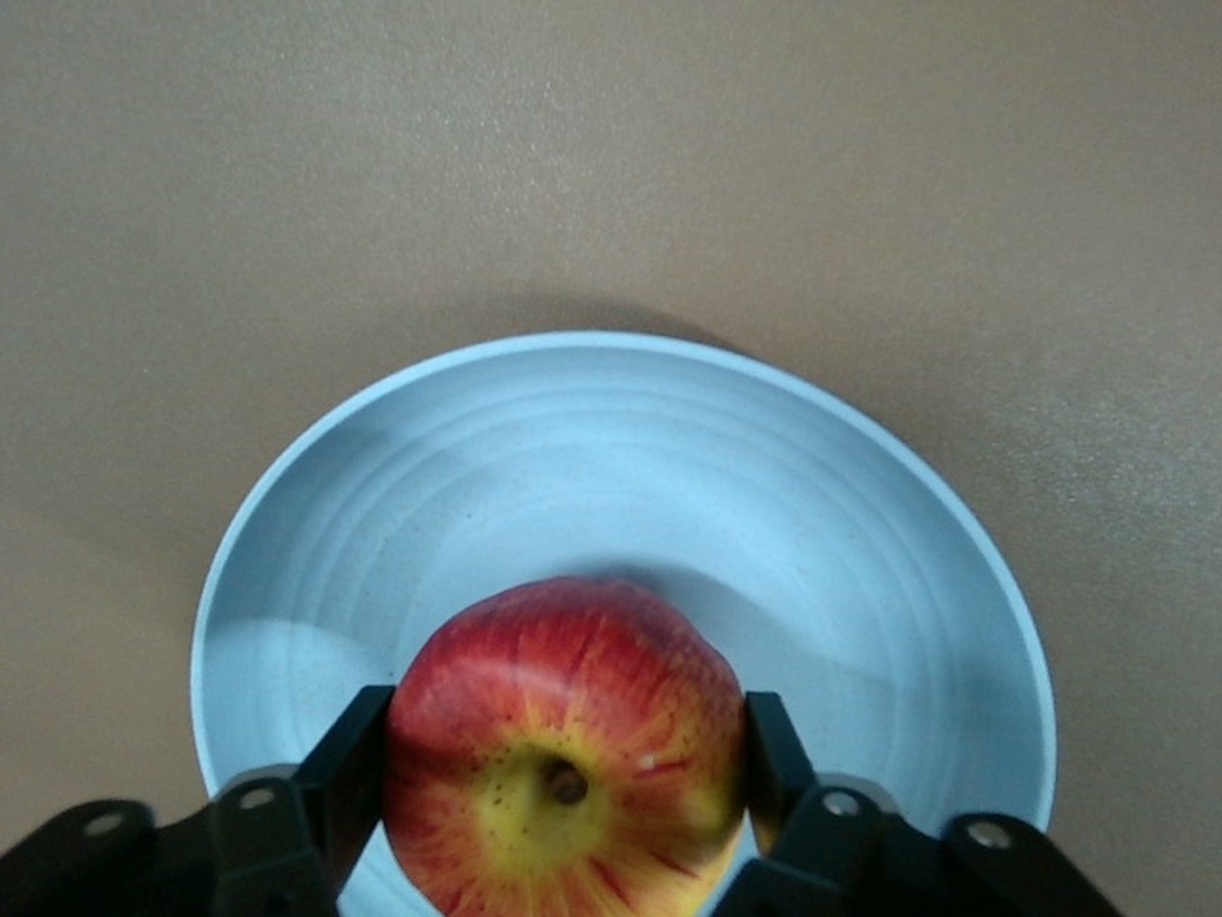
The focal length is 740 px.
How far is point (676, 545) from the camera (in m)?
0.18
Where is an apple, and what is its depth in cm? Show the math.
Location: (566, 717)
Opposite edges: (388, 746), (741, 746)
Apparent size = 741 − 388 = 353 px
Real size ≈ 6.4 cm
Distance = focal length × real size / apparent size = 740 × 6.4 / 353 = 13.4 cm
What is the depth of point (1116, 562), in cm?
17.2
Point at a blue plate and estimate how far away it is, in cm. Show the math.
Location: (676, 467)
Opposite edges: (219, 551), (1020, 596)
Apparent size = √((1020 − 219)² + (596 − 551)²) = 802 px
Real size ≈ 17.3 cm
Distance = focal length × real size / apparent size = 740 × 17.3 / 802 = 16.0 cm
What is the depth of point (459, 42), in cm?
16.0
